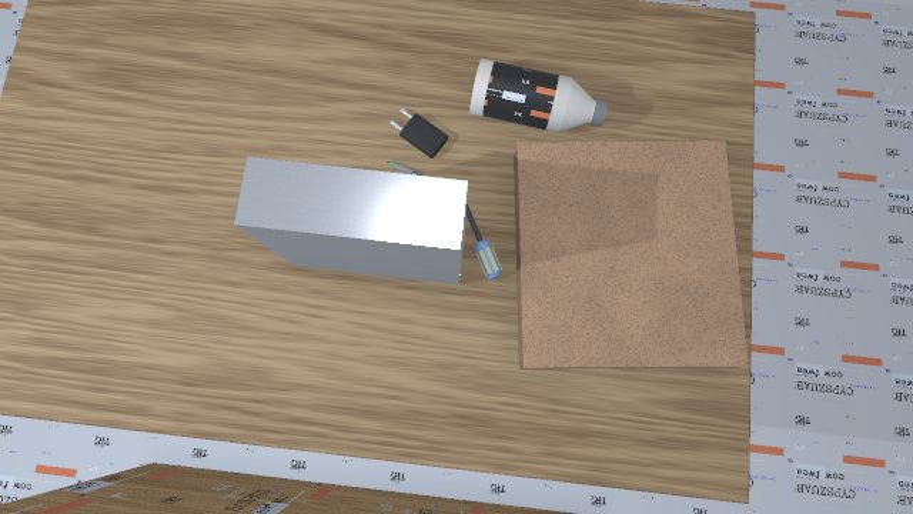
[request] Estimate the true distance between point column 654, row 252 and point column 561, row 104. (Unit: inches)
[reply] 7 in.
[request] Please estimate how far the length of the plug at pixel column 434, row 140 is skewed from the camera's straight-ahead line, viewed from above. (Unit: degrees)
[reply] 53°.
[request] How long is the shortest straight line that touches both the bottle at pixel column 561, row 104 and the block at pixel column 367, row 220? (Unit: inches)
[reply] 5 in.
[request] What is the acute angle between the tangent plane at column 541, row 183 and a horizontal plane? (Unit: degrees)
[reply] 0°.
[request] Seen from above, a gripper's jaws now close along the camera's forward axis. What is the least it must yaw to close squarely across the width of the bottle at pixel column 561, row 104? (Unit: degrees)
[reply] 13°.
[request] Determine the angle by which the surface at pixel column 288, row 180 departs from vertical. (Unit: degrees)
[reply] 90°.
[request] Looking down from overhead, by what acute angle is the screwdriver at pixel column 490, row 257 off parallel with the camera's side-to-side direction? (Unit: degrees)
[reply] 68°.
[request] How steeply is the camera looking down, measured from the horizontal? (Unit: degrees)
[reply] 78°.
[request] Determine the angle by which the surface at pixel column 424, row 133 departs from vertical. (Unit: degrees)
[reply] 89°.
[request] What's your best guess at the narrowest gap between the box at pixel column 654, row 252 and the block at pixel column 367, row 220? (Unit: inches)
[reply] 2 in.
